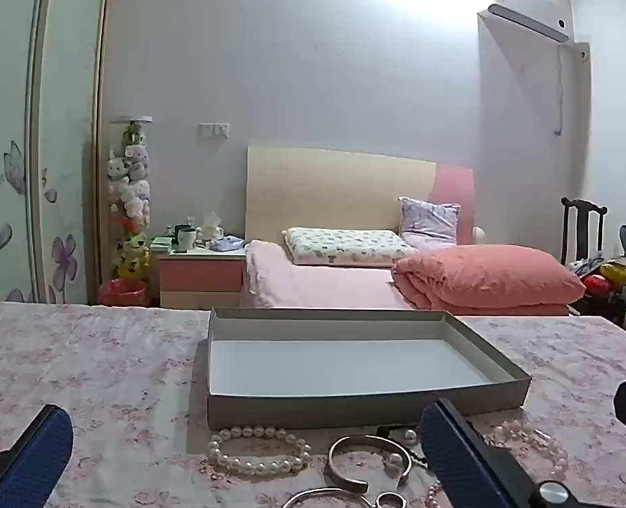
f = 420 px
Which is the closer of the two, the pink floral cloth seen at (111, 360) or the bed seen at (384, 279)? The pink floral cloth
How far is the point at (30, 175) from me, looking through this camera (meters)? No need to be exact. 1.34 m
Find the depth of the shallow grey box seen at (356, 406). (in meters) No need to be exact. 0.34 m
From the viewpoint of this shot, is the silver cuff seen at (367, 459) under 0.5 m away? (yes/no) Yes
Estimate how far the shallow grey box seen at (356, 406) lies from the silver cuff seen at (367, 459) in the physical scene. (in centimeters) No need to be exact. 5 cm
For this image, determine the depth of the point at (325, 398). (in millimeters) 328 mm
